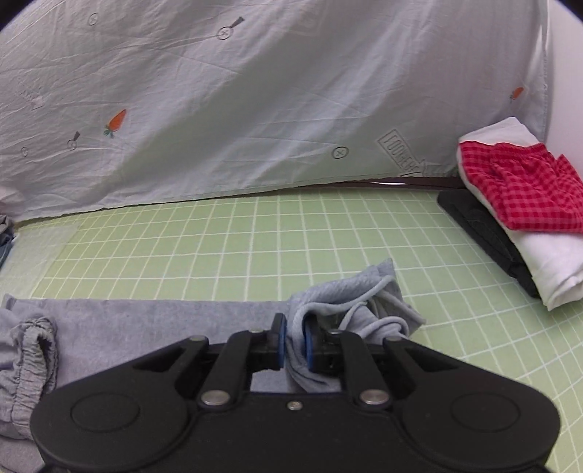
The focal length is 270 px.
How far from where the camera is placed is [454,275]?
32.9cm

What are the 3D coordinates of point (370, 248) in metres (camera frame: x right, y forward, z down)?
(0.104, 0.376, -0.005)

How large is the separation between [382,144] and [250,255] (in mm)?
293

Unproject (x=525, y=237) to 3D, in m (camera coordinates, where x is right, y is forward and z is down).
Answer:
(0.298, 0.262, -0.020)

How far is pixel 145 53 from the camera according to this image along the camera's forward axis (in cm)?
33.4

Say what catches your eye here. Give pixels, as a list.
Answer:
- bunched waistband [328, 302]

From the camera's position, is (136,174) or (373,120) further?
(136,174)

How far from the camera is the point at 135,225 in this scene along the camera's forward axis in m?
0.43

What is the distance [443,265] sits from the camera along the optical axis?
0.34 m

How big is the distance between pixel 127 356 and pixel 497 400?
29.9 cm

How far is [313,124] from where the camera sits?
418 mm

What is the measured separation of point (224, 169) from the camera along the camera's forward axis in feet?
1.55

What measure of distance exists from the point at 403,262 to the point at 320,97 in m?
0.29

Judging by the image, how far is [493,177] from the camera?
332 mm

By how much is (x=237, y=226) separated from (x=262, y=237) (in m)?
0.05

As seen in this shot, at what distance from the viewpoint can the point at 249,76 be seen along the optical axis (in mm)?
369

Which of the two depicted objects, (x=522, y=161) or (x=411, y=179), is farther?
(x=411, y=179)

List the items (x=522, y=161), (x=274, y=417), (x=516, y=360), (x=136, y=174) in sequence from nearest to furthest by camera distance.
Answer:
1. (x=274, y=417)
2. (x=516, y=360)
3. (x=522, y=161)
4. (x=136, y=174)
